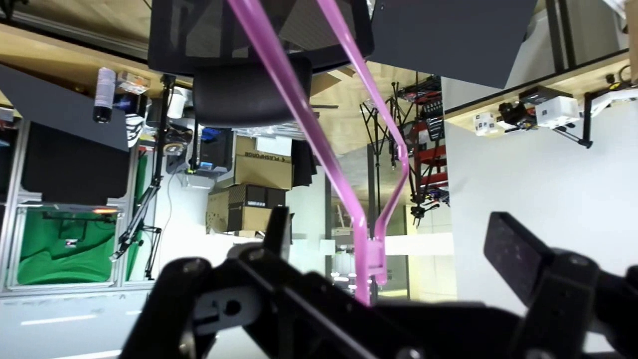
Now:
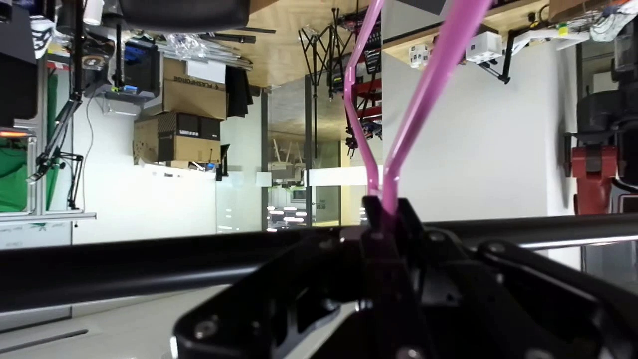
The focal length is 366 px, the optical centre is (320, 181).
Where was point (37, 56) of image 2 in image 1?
[129, 145]
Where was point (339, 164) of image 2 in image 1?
[405, 232]
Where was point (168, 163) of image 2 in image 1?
[236, 233]
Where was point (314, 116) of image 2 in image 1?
[377, 184]
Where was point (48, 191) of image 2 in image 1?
[129, 262]
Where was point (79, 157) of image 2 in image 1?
[158, 230]
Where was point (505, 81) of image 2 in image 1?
[587, 145]
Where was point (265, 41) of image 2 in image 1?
[328, 116]
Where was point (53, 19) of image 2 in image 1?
[143, 115]
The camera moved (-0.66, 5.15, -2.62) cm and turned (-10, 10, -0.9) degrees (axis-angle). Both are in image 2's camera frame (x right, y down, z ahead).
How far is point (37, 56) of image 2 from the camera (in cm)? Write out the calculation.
In image 1: (129, 145)
Lens distortion: small
Corrected for the turn = (129, 145) rotated by (10, -10, 0.9) degrees = (30, 66)
Parallax in y = 66 − 56 = 10 px
Pixels from centre = 66 − 181 = -115 px
Depth = (focal length × move down − pixels from centre × move ahead) / parallax = (366 × 5.15 − (-115) × (-2.62)) / 10 = (1884.9 − 301.3) / 10 = 1583.6 / 10 = 158.4 cm
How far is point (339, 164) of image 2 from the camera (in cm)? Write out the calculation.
In image 1: (405, 232)
Lens distortion: small
Corrected for the turn = (405, 232) rotated by (10, -10, 0.9) degrees = (339, 168)
Parallax in y = 168 − 164 = 4 px, too small to triangulate
Depth ≈ 431.3 cm
